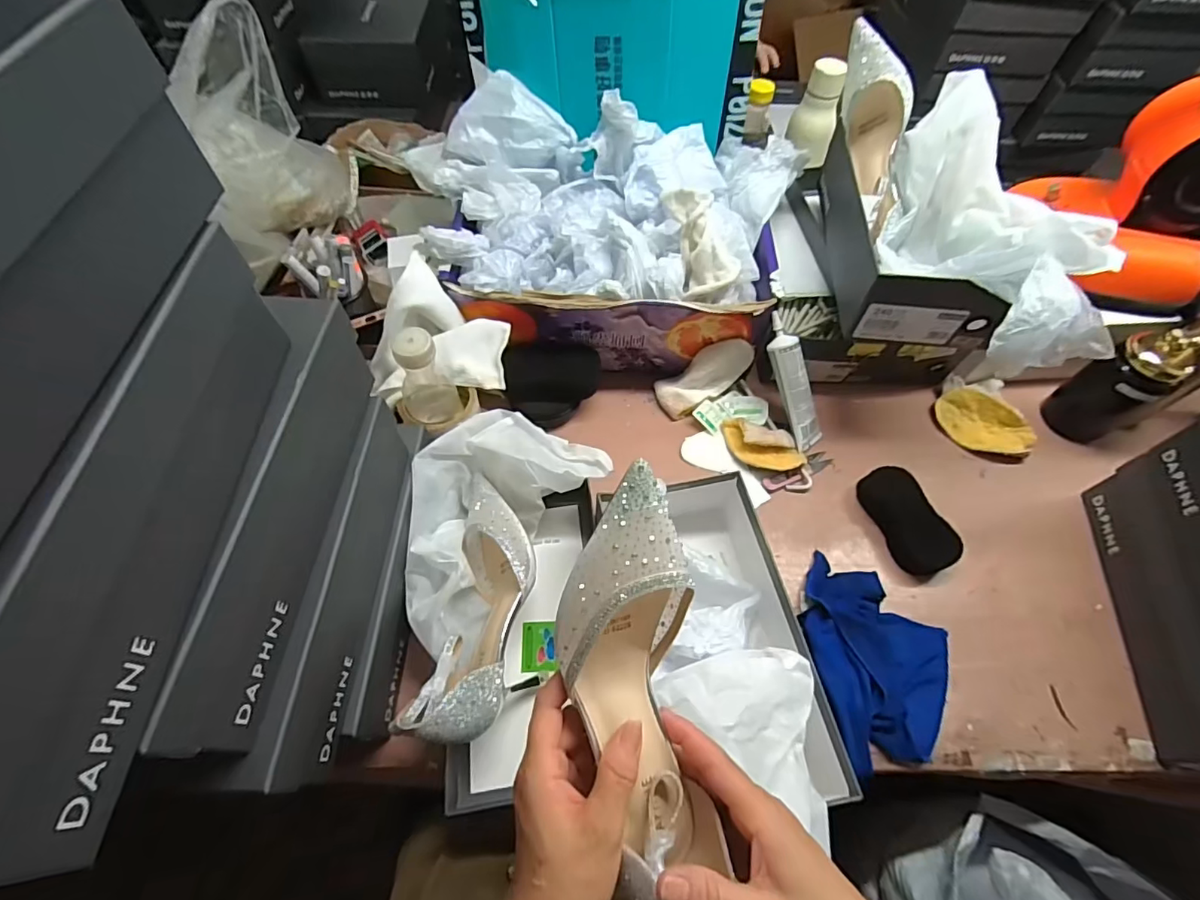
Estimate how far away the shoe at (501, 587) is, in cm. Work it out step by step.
Edge pixels: (507, 503), (430, 741)
True size across the view ≈ 24.6 cm
Size in pixels = sqrt((507 - 430)^2 + (741 - 503)^2) = 250 px
Focal length ≈ 520 px
Distance = focal length * true size / size in pixels = 520 * 24.6 / 250 = 51.2 cm
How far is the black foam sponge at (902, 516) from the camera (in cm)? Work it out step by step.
Edge pixels: (869, 472), (942, 571)
True size across the view ≈ 14.3 cm
Size in pixels = sqrt((942 - 869)^2 + (571 - 472)^2) = 123 px
Distance = focal length * true size / size in pixels = 520 * 14.3 / 123 = 60.5 cm
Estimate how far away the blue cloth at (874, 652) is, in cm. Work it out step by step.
Edge pixels: (818, 550), (897, 764)
True size across the view ≈ 23.4 cm
Size in pixels = sqrt((897 - 818)^2 + (764 - 550)^2) = 228 px
Distance = focal length * true size / size in pixels = 520 * 23.4 / 228 = 53.4 cm
